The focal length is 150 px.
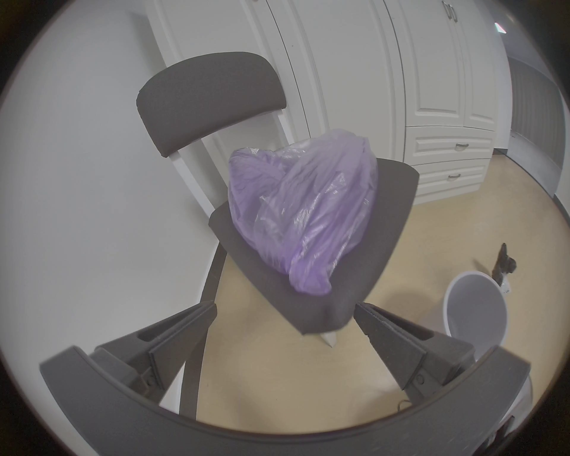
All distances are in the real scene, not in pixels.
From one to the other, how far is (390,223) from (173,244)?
2.283ft

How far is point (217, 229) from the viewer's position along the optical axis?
30.7cm

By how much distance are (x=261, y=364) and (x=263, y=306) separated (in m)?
0.23

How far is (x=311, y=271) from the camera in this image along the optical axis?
0.12m

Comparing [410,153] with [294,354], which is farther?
[410,153]

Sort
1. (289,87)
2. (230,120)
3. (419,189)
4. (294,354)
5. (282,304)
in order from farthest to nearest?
(419,189) → (294,354) → (289,87) → (230,120) → (282,304)

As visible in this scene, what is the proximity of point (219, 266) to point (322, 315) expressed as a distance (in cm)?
77.4

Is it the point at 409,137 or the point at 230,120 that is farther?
the point at 409,137

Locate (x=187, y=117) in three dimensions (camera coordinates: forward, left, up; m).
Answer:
(0.250, 0.208, 0.238)

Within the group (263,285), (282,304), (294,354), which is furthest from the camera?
(294,354)

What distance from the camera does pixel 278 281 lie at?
174mm

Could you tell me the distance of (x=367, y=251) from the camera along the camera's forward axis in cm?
16.5

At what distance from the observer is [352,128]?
1.564ft

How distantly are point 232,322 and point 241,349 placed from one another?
12.5 cm

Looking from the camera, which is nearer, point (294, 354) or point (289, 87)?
point (289, 87)

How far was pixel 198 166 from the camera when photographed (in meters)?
0.77

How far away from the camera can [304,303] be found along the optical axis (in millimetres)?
146

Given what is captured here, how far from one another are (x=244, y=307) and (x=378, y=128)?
0.91 m

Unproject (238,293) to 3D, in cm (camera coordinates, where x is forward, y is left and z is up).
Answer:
(67.1, 21.6, -30.3)

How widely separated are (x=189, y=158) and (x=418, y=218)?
1.26 metres

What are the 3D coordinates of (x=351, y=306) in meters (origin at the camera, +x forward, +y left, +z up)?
(0.135, -0.066, -0.077)

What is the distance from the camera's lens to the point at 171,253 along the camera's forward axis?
0.52 m

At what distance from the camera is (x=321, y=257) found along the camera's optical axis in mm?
124
